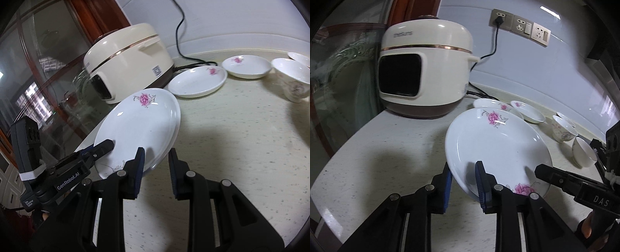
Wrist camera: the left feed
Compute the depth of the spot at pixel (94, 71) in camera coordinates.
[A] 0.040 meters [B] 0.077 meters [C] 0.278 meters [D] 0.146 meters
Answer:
C
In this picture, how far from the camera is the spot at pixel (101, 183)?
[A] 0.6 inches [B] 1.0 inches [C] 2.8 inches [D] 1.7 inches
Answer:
C
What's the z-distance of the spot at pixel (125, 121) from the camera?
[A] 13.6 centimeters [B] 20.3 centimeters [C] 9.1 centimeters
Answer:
B
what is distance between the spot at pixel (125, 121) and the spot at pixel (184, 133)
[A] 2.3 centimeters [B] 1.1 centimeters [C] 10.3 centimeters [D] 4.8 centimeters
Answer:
C
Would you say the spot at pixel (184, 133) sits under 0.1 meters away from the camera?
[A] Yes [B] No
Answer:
B
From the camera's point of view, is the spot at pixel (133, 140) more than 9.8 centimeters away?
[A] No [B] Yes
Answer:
B
